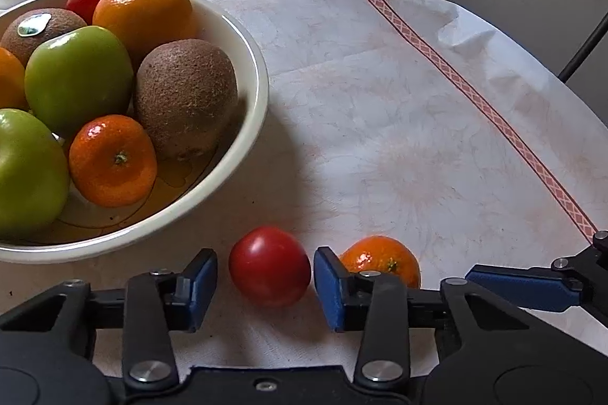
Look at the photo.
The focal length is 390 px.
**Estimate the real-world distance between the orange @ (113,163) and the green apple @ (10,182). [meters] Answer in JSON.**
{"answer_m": 0.043}

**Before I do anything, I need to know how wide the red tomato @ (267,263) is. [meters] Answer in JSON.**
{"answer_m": 0.029}

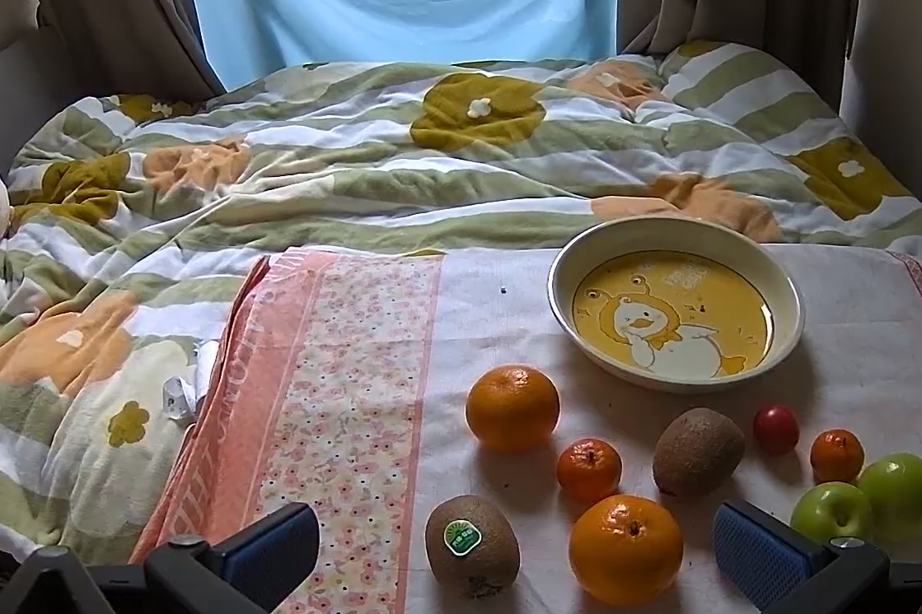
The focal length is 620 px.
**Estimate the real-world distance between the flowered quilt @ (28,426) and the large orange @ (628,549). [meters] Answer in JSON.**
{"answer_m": 0.803}

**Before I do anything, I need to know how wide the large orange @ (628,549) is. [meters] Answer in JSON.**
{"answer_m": 0.060}

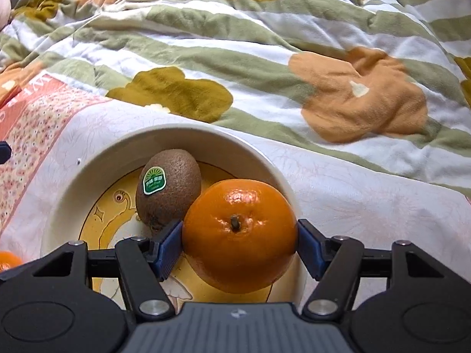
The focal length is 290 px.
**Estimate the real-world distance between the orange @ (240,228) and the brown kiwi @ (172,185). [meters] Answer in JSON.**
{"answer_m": 0.084}

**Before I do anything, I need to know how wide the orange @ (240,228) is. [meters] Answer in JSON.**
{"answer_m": 0.051}

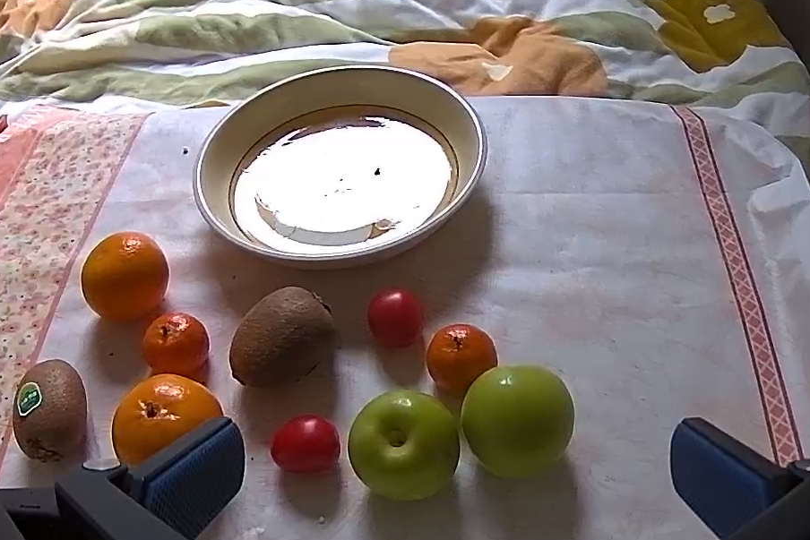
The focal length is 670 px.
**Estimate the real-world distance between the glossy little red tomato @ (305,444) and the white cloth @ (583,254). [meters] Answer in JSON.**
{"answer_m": 0.212}

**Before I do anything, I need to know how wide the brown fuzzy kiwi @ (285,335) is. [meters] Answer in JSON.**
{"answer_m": 0.063}

